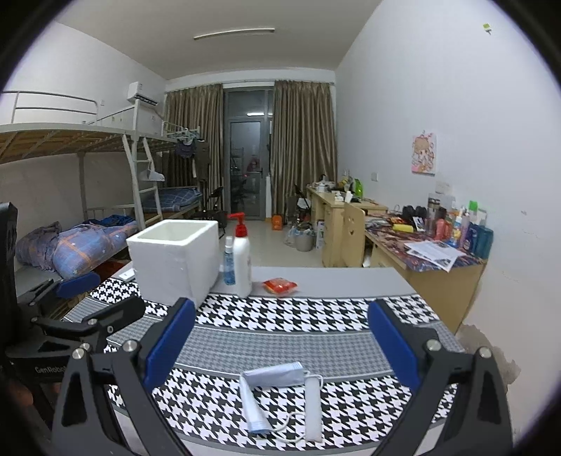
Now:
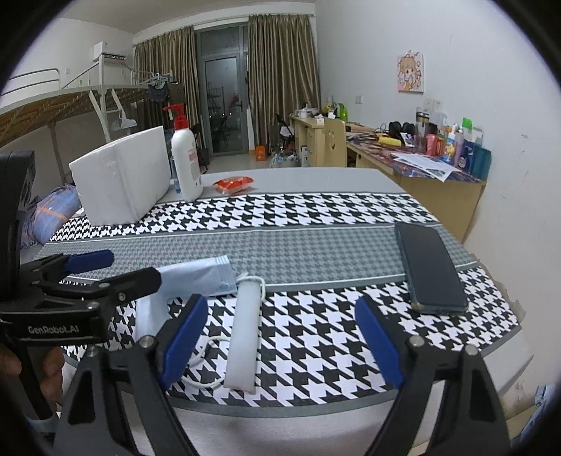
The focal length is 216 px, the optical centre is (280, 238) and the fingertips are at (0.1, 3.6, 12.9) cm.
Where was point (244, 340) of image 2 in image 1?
[314, 414]
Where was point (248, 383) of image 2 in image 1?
[318, 437]
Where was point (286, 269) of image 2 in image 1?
[332, 366]
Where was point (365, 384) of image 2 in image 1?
[383, 433]
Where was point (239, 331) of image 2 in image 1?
[310, 409]
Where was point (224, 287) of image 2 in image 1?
[296, 381]
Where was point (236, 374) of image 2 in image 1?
[312, 433]
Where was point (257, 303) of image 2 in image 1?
[319, 391]
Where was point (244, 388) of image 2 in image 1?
[316, 440]
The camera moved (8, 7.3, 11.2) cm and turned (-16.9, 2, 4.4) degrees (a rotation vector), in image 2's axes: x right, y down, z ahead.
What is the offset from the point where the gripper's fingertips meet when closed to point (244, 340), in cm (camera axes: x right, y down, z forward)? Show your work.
Same point in image 1: (314, 414)
Lens distortion: too large to triangulate
Estimated depth ≈ 15.5 cm
Right of the camera ≈ -2.9 cm
Down from the camera ≈ 8.0 cm
From the fingertips = (right, down, depth) - fingertips = (-2.9, 8.0, 15.5) - (0.1, 3.6, 12.9) = (-3.0, 4.4, 2.6) cm
Would closing now pinch that exact spot? no
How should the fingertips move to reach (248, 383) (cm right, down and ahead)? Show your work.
Same point in image 1: (318, 437)
Lens distortion: too large to triangulate
Estimated depth ≈ 13.2 cm
Right of the camera ≈ -2.4 cm
Down from the camera ≈ 10.7 cm
From the fingertips = (right, down, depth) - fingertips = (-2.4, 10.7, 13.2) - (0.1, 3.6, 12.9) = (-2.5, 7.1, 0.3) cm
Would closing now pinch that exact spot? no
